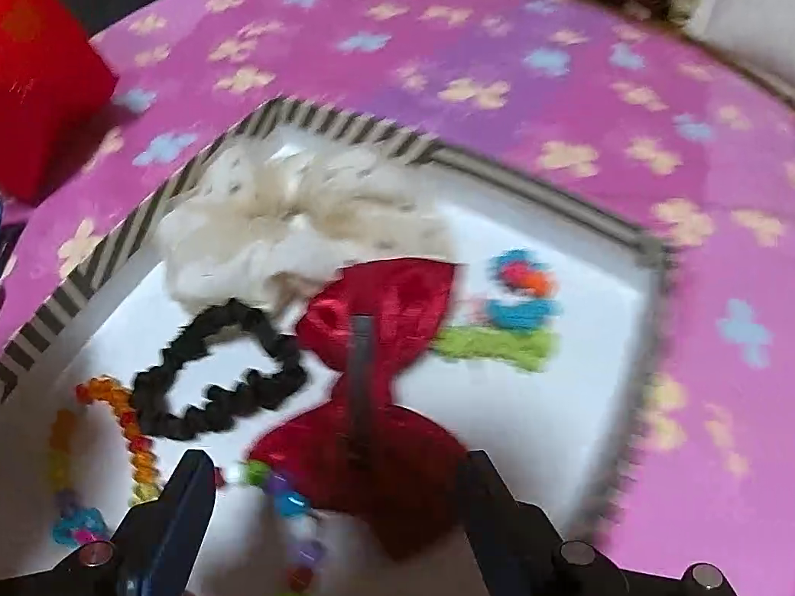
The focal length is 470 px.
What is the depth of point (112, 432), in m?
0.19
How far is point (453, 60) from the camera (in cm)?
32.2
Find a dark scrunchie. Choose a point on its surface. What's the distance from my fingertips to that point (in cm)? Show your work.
Where the fingertips would meet: pixel (332, 470), depth: about 12.9 cm
Dark scrunchie: pixel (257, 393), depth: about 17.9 cm
Ahead = object depth - fingertip depth = 17.9 - 12.9 = 5.0 cm
Right of the fingertips: about -2.8 cm
Down from the fingertips: about -1.6 cm
Total distance = sqrt(ahead^2 + right^2 + down^2) = sqrt(5.0^2 + (-2.8)^2 + (-1.6)^2) = 5.9 cm
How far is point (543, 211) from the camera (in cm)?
20.1
